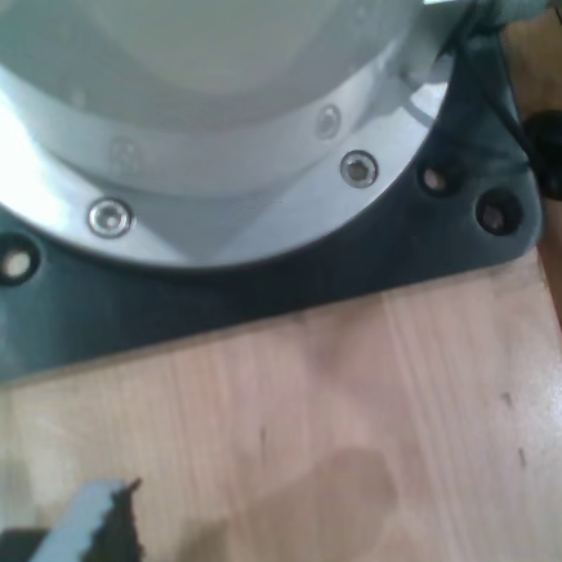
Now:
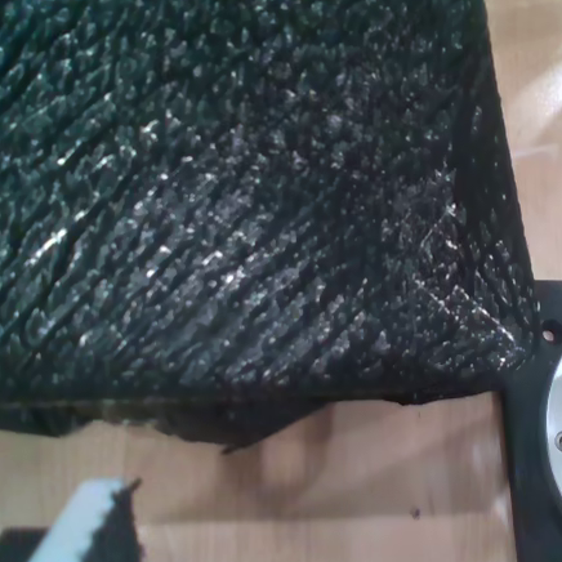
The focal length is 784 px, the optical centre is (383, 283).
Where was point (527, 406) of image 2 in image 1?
out of view
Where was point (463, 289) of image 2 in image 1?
out of view
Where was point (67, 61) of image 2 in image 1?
out of view
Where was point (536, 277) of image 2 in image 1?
out of view
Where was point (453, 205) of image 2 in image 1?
out of view
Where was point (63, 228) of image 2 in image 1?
out of view
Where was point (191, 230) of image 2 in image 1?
out of view
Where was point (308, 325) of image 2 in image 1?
out of view
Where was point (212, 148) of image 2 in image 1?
out of view
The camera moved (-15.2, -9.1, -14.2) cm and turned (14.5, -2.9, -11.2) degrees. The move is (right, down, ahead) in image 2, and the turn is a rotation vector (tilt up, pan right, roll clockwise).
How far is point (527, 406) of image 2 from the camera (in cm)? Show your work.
Same point in image 1: out of view, so can't triangulate
Estimated depth ≈ 33.2 cm
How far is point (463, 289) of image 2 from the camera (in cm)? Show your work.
Same point in image 1: out of view, so can't triangulate
Estimated depth ≈ 24.6 cm
